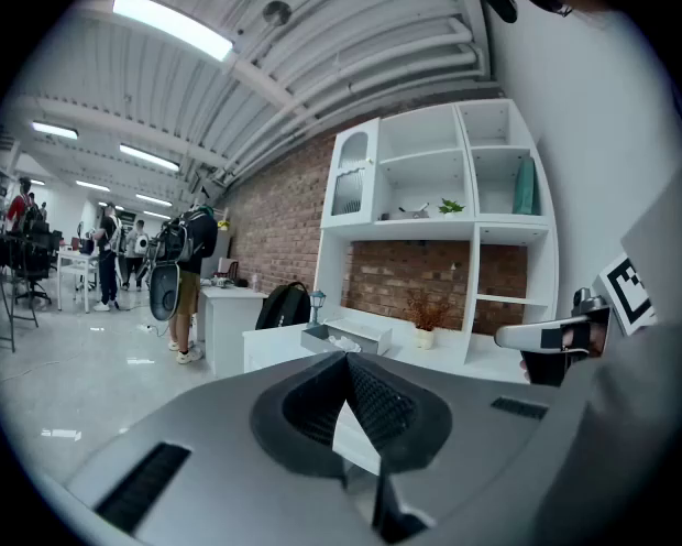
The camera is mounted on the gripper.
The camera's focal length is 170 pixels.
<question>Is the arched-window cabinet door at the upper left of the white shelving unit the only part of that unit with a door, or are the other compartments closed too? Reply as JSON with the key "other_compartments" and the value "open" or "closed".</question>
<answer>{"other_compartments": "open"}</answer>
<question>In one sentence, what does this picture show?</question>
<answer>A fisheye view from a gripper shows a white desk and shelving unit against a brick wall, with several people standing in a large room to the left.</answer>
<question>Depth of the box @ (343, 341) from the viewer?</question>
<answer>56.7 cm</answer>
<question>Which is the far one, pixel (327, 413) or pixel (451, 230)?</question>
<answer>pixel (451, 230)</answer>
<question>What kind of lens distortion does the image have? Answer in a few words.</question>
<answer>Strong fisheye distortion with dark corners</answer>
